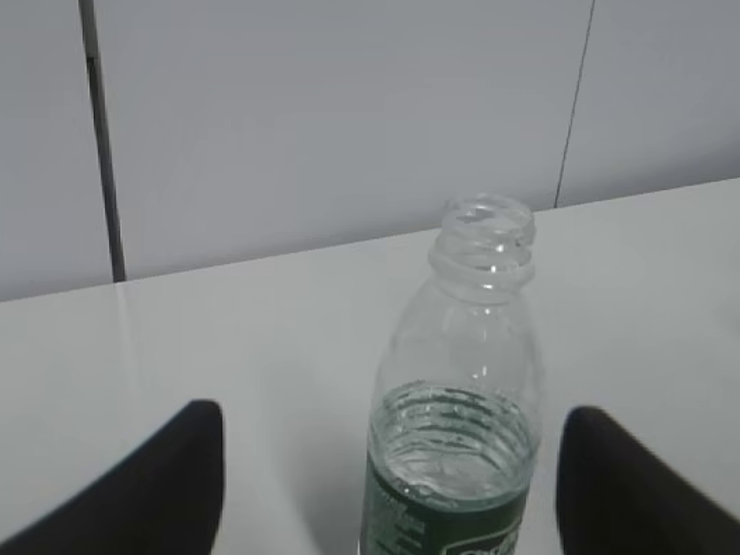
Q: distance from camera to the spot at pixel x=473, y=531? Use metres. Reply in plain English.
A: The range from the camera to the spot at pixel x=473, y=531 is 0.227m.
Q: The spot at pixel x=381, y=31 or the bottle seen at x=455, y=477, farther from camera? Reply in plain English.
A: Looking at the spot at pixel x=381, y=31 and the bottle seen at x=455, y=477, the one further back is the spot at pixel x=381, y=31.
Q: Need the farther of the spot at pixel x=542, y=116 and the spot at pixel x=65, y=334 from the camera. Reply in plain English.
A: Comparing how far the spot at pixel x=542, y=116 and the spot at pixel x=65, y=334 are from the camera, the farther is the spot at pixel x=542, y=116.
